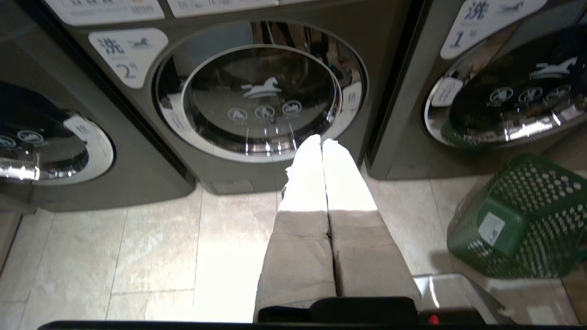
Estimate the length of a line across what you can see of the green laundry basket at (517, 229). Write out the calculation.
True size ≈ 40.4 cm
Edge pixels: (517, 156), (517, 277)
Size in pixels = 277 - 156 = 121 px
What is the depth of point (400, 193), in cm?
126.1
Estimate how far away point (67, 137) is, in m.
0.836
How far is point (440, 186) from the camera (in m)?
1.262
